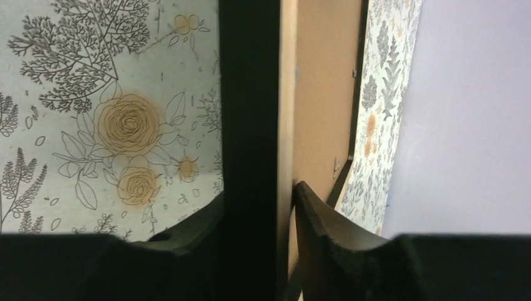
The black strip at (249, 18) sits 9.1 cm from the gripper's fingertips.
